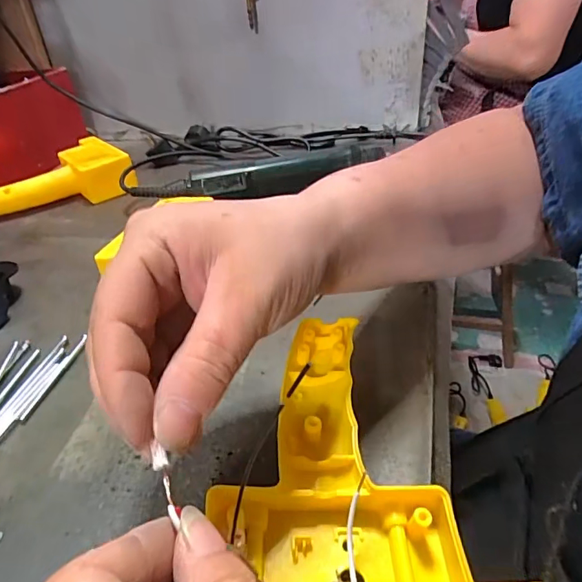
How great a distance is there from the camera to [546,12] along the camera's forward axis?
2.947 feet

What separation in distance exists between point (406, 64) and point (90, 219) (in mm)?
442

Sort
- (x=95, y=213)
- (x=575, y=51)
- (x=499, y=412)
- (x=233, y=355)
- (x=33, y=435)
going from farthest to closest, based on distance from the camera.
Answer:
(x=499, y=412)
(x=575, y=51)
(x=95, y=213)
(x=33, y=435)
(x=233, y=355)

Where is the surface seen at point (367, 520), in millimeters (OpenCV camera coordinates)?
(33, 100, 206)

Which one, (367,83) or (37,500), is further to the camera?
(367,83)

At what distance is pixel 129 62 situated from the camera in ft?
2.178

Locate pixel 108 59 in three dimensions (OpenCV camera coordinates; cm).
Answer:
(-26.7, -34.0, 66.4)

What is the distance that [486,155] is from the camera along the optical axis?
0.283 m

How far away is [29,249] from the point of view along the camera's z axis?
1.492ft

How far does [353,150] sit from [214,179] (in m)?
0.158

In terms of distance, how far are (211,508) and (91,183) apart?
0.458 meters

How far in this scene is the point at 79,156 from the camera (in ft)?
1.822

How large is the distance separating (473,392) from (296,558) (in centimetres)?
121.4

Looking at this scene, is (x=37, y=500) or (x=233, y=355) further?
(x=37, y=500)

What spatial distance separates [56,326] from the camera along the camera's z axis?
35.0 cm

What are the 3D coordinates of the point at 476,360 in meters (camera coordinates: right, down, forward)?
(0.545, 0.203, 1.386)

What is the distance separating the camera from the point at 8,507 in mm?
230

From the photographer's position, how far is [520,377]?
1.331 m

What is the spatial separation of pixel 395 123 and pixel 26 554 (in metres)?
0.630

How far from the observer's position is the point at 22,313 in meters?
0.370

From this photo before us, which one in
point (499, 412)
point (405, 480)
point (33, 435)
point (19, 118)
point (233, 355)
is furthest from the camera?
point (499, 412)

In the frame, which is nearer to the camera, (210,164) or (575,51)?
(210,164)

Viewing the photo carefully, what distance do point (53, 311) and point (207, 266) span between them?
10.19 inches
